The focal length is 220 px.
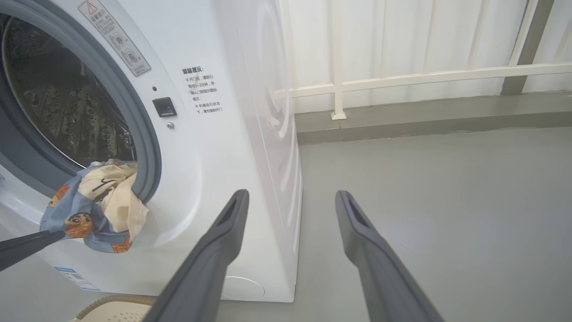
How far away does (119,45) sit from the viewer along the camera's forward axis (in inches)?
8.81

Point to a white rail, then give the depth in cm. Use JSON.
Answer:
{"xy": [424, 76], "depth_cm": 94.9}

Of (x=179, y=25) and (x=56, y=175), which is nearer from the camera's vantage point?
(x=179, y=25)

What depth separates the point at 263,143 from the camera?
0.306 metres

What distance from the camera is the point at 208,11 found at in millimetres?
186

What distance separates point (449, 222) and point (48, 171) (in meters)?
0.912

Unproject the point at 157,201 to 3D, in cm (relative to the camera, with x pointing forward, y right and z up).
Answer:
(35.3, -20.6, -6.8)

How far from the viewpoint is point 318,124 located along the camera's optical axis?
1075mm

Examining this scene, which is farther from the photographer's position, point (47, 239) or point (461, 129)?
point (461, 129)

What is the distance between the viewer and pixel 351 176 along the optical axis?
0.826 metres

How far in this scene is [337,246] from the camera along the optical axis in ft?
1.898

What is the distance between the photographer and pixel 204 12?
18.6cm

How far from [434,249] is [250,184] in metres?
0.510

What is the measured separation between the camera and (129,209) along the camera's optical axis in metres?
0.331

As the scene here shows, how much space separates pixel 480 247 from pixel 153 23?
744 millimetres

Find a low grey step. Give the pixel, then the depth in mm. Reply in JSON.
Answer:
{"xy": [424, 120], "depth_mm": 955}

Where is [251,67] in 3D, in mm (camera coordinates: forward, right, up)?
(272, -42, 114)

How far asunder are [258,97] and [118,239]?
315 mm

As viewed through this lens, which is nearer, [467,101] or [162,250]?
[162,250]
